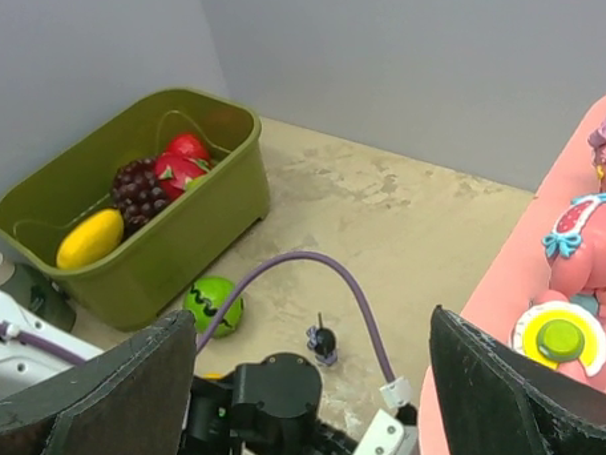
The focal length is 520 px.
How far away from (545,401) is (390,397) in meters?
0.318

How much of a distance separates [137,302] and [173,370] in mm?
633

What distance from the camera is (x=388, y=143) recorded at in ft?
3.101

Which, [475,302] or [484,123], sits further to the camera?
[484,123]

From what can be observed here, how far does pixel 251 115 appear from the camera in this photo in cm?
80.6

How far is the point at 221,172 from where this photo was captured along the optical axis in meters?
0.734

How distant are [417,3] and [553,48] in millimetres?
194

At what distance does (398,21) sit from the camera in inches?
30.59

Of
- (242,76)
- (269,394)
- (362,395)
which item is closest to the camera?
(269,394)

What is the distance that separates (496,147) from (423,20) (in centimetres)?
22.0

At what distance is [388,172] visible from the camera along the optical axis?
0.914 m

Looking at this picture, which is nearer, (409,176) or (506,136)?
(506,136)

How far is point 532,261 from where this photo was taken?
28.8 centimetres

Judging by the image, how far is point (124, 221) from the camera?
30.96 inches

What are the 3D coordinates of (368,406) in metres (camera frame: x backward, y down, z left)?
(-0.621, 0.217, -0.080)

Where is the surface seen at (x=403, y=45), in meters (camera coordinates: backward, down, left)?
(-0.796, -0.272, -0.151)

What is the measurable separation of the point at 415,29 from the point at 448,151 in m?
0.206

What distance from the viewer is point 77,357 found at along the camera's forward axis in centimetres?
37.4

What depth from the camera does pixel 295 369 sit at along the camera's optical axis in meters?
0.404

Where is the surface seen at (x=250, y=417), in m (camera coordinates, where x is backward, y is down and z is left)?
(-0.396, 0.146, 0.040)

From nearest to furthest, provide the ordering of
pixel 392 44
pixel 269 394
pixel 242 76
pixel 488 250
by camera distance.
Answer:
pixel 269 394 < pixel 488 250 < pixel 392 44 < pixel 242 76

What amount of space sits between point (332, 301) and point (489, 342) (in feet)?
2.086
